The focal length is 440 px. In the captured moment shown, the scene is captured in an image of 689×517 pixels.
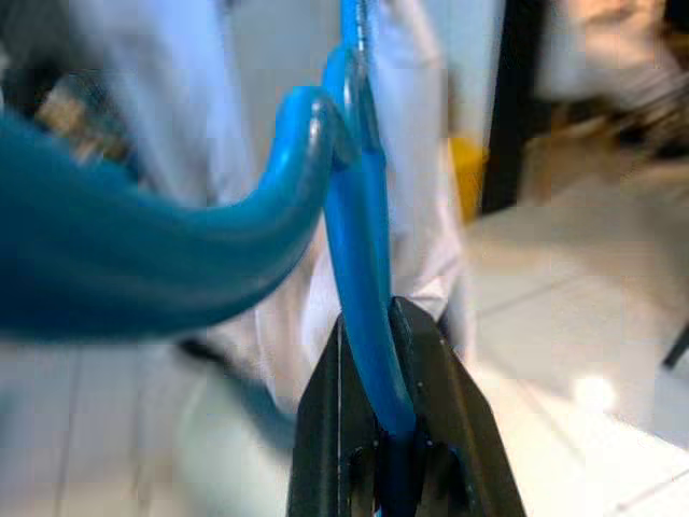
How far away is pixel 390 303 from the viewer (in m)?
0.094

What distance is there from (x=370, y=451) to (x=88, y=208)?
0.050 meters

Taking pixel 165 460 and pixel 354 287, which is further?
pixel 165 460

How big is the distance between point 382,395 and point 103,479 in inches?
38.77

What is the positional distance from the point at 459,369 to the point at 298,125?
51 millimetres

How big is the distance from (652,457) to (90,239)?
1028mm

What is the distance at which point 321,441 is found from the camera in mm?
65

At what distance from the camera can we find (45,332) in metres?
0.052

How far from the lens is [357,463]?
0.209 ft

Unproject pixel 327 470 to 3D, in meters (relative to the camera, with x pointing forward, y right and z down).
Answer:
(0.062, -0.002, 0.031)

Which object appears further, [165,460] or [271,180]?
[165,460]

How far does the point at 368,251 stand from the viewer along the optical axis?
64mm

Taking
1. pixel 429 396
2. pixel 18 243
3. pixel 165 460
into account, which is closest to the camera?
pixel 18 243

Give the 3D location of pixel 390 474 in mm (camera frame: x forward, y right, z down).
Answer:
(70, 8, 36)

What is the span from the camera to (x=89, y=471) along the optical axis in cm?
84.2

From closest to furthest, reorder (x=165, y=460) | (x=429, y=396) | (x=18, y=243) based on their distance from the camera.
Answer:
(x=18, y=243)
(x=429, y=396)
(x=165, y=460)

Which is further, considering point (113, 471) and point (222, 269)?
point (113, 471)

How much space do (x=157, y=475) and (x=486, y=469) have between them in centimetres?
93.1

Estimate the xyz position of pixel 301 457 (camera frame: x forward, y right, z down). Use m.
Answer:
(0.066, -0.006, 0.031)

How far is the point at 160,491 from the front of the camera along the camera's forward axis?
2.634 feet

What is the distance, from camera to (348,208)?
2.46 inches

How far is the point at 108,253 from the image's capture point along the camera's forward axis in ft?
0.158

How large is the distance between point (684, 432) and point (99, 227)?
113.3 cm
